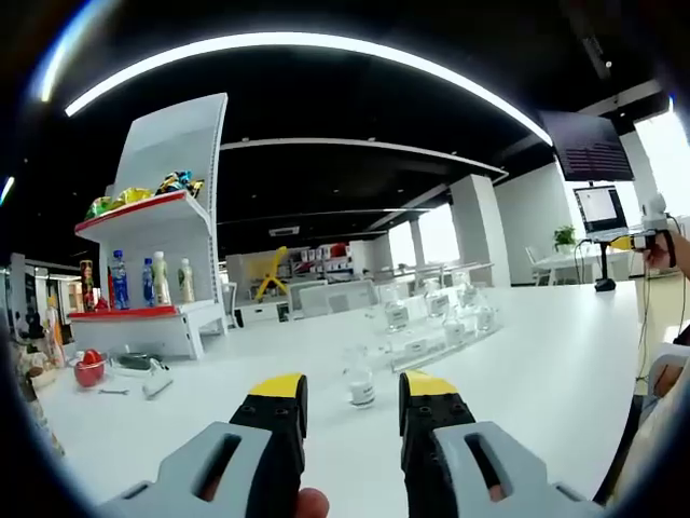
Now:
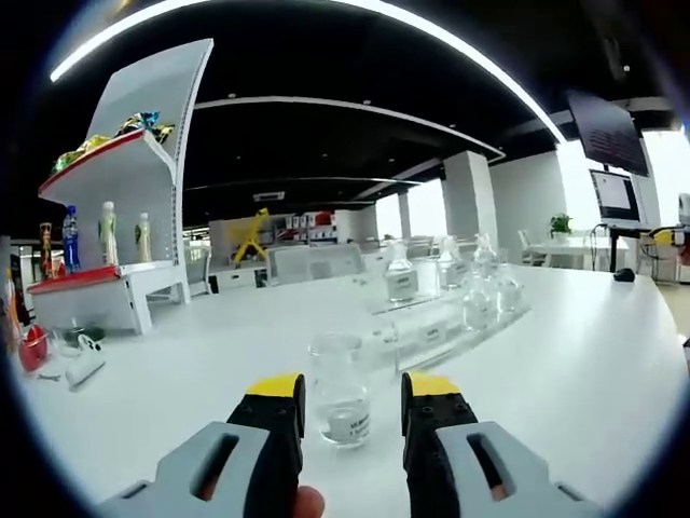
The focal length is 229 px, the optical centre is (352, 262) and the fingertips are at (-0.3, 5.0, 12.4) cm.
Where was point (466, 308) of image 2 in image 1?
[445, 330]
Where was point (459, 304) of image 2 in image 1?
[441, 328]
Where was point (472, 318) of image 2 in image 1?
[449, 337]
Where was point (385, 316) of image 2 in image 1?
[388, 338]
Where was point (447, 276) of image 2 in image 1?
[431, 308]
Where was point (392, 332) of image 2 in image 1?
[389, 348]
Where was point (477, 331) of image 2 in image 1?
[452, 346]
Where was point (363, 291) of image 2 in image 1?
[375, 322]
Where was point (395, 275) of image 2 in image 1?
[391, 311]
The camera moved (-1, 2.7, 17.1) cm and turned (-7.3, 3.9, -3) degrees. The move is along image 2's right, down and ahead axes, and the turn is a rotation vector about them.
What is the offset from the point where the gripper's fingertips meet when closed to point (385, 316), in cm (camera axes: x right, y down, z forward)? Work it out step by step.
Match in image 1: (388, 338)
Lens distortion: small
With the camera's turn undone = (388, 338) rotated by (7.3, -3.9, 3) degrees = (368, 308)
Disparity in x = 368 - 385 = -17 px
Pixels from centre = 368 - 352 = 16 px
Depth = (focal length × move right - pixels from centre × move ahead) / disparity = (229 × (-1) - 16 × 17.1) / (-17) = (-229 - 273.6) / (-17) = -502.6 / (-17) = 29.6 cm
Right of the camera ≈ 4.4 cm
Down from the camera ≈ 7.2 cm
Offset = (right, down, depth) - fingertips = (4.4, 7.2, 29.6) - (-0.3, 5.0, 12.4) = (4.7, 2.2, 17.2) cm
Is that point where the fingertips would close? no
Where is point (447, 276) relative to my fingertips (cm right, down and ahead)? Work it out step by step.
Match in image 1: (431, 308)
Lens distortion: small
With the camera's turn undone = (431, 308) rotated by (7.3, -3.9, 3) degrees = (411, 281)
Disparity in x = 411 - 447 = -36 px
Pixels from centre = 411 - 352 = 59 px
Depth = (focal length × move right - pixels from centre × move ahead) / disparity = (229 × (-1) - 59 × 17.1) / (-36) = (-229 - 1008.9) / (-36) = -1237.9 / (-36) = 34.4 cm
Right of the camera ≈ 15.3 cm
Down from the camera ≈ 2.3 cm
Offset = (right, down, depth) - fingertips = (15.3, 2.3, 34.4) - (-0.3, 5.0, 12.4) = (15.6, -2.7, 22.0) cm
Is that point where the fingertips would close? no
